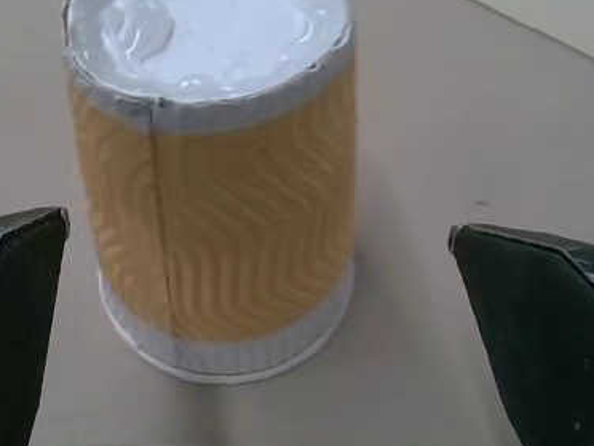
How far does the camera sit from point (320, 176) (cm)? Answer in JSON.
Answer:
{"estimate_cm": 13}
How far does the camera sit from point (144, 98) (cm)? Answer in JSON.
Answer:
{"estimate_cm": 10}
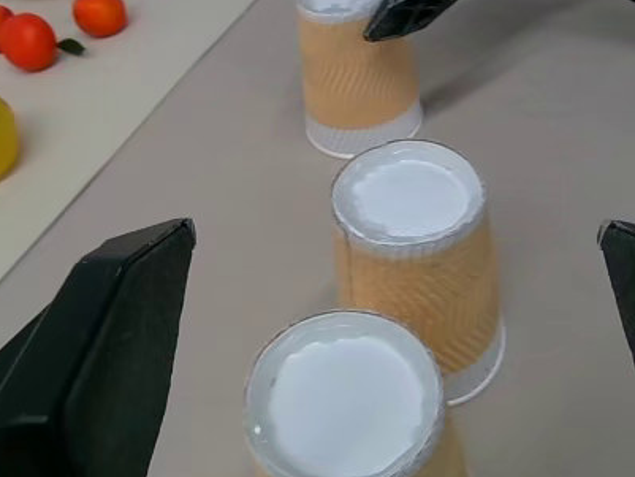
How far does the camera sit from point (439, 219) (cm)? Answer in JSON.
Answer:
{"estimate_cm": 20}
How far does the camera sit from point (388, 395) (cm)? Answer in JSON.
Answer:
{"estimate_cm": 16}
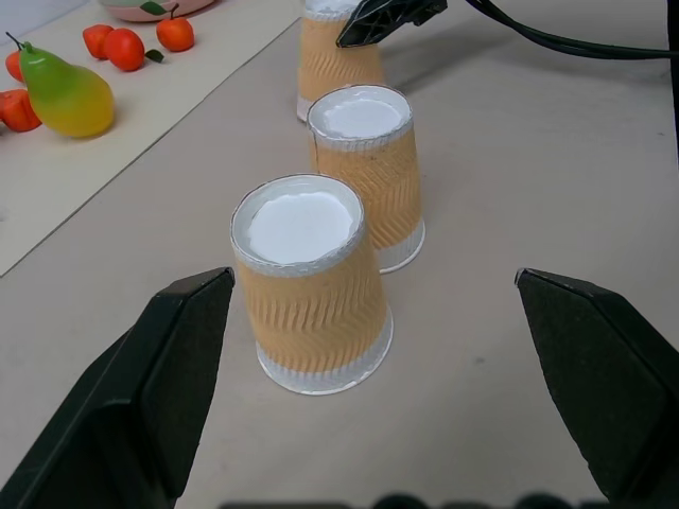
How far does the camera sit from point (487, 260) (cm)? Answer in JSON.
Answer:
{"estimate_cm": 24}
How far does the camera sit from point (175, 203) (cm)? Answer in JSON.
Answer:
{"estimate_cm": 31}
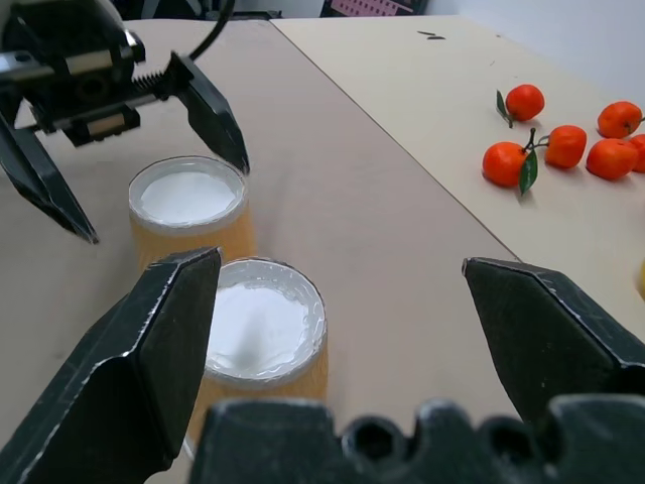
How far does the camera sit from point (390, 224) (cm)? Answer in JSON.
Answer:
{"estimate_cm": 33}
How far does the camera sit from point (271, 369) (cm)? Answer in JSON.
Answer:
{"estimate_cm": 13}
